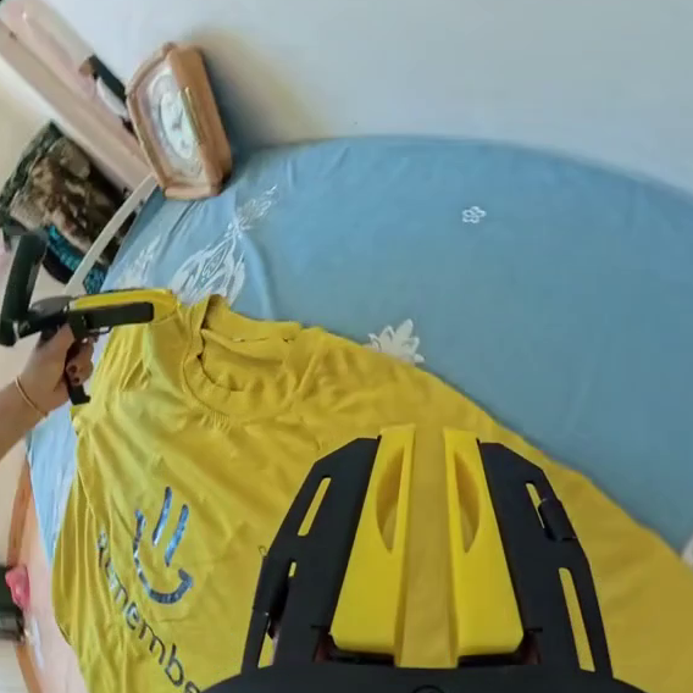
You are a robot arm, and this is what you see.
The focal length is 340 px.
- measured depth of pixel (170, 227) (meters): 0.742
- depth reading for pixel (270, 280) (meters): 0.400
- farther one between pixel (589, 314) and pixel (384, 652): pixel (589, 314)
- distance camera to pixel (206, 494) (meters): 0.296
